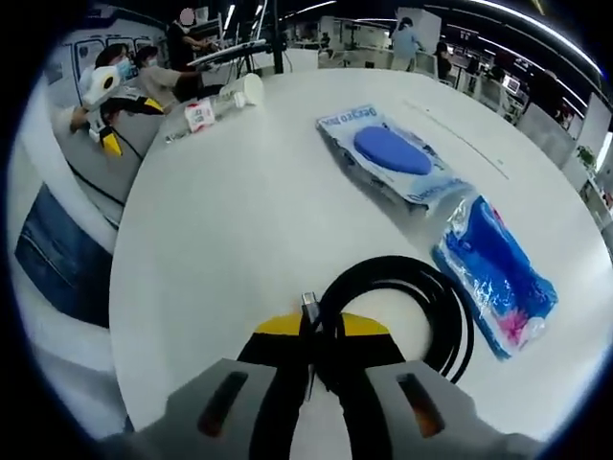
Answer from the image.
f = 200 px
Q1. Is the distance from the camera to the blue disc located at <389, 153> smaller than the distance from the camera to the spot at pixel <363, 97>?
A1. yep

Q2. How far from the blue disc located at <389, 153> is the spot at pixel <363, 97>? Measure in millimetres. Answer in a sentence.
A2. A straight line from the spot at pixel <363, 97> to the blue disc located at <389, 153> would be 273 millimetres long.

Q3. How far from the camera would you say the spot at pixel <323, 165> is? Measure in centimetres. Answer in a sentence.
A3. Along the camera's viewing axis, the spot at pixel <323, 165> is 21.9 centimetres out.

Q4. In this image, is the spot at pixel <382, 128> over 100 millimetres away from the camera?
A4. yep

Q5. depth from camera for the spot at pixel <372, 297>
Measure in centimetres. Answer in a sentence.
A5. The range from the camera to the spot at pixel <372, 297> is 12.9 centimetres.

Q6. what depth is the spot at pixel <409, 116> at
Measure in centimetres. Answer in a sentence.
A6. The distance between the lens and the spot at pixel <409, 116> is 32.2 centimetres.

